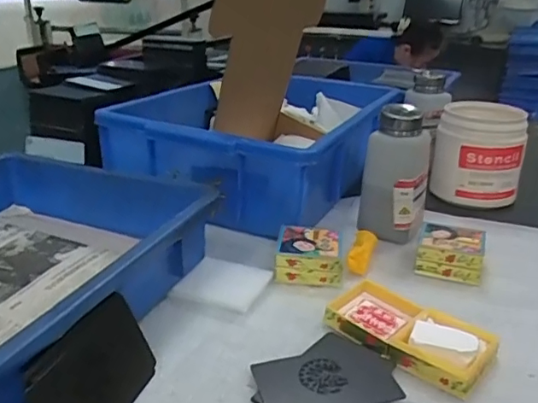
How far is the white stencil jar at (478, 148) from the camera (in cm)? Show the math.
Endpoints: (478, 101), (478, 208)
Real span: about 12.4 cm
Span in the image = 208 - 101 = 107 px
Focal length: about 540 px
Distance = focal length * real span / span in the image = 540 * 12.4 / 107 = 62.6 cm
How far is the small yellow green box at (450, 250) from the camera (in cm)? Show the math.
Endpoints: (417, 247), (484, 259)
Real span: about 6.0 cm
Span in the image = sqrt((484 - 417)^2 + (259 - 247)^2) = 68 px
Distance = focal length * real span / span in the image = 540 * 6.0 / 68 = 47.6 cm
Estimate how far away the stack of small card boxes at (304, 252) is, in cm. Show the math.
Endpoints: (274, 258), (341, 258)
Real span: about 5.8 cm
Span in the image = 341 - 274 = 67 px
Distance = focal length * real span / span in the image = 540 * 5.8 / 67 = 46.7 cm
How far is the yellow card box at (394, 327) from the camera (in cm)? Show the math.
Endpoints: (338, 296), (484, 371)
Real span: about 11.7 cm
Span in the image = sqrt((484 - 338)^2 + (371 - 296)^2) = 164 px
Distance = focal length * real span / span in the image = 540 * 11.7 / 164 = 38.5 cm
